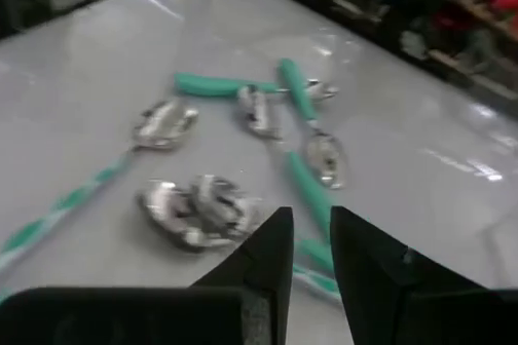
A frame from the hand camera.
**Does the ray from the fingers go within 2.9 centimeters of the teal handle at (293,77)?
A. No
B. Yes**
B

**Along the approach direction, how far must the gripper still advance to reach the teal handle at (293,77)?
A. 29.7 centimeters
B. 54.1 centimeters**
A

